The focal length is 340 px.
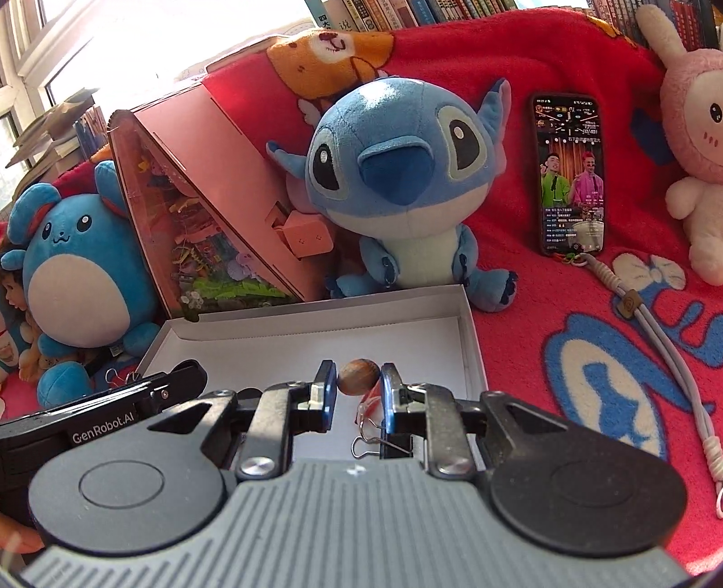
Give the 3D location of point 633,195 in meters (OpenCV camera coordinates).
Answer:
(0.294, -0.099, 0.259)

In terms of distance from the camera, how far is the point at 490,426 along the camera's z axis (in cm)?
7.5

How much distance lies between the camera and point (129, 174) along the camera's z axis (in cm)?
21.7

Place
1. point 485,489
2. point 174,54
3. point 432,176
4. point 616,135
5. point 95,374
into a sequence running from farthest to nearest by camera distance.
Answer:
point 174,54 → point 95,374 → point 616,135 → point 432,176 → point 485,489

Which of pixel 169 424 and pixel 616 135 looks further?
pixel 616 135

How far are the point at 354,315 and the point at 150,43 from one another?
0.60 metres

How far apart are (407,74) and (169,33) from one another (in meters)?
0.46

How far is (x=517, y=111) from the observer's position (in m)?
0.26

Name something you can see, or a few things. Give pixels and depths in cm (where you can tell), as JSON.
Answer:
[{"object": "cord", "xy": [669, 358]}, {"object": "wire binder clip", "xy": [368, 446]}, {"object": "phone", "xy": [570, 174], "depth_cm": 26.4}, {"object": "brown nut", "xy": [358, 376], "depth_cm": 13.9}]

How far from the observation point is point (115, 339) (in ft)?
1.02

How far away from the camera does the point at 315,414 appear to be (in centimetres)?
8.9

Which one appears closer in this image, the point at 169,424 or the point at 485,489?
the point at 485,489

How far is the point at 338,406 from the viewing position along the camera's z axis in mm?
231

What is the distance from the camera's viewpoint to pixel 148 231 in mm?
257

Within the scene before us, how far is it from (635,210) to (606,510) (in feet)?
1.18

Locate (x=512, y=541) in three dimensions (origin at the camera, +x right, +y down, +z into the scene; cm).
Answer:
(2.3, 3.7, 3.5)

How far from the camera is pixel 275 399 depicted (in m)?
0.09

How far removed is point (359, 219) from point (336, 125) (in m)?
0.07
